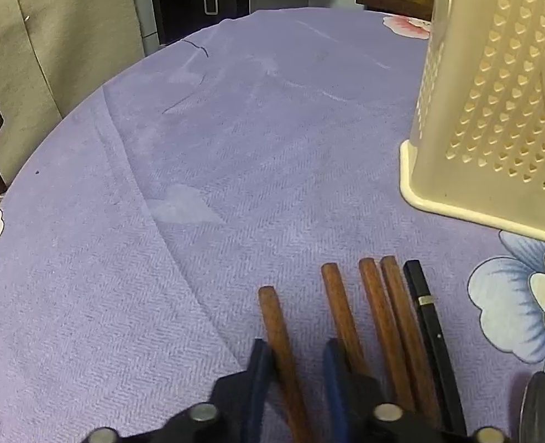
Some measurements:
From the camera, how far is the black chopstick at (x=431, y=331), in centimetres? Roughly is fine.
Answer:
12
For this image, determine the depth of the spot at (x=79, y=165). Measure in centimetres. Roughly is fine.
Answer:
22
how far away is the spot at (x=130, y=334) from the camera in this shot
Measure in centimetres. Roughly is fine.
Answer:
13
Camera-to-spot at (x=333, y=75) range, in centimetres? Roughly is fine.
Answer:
28
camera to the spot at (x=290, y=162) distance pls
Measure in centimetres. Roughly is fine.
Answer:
20
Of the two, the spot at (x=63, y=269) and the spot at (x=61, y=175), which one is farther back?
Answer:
spot at (x=61, y=175)
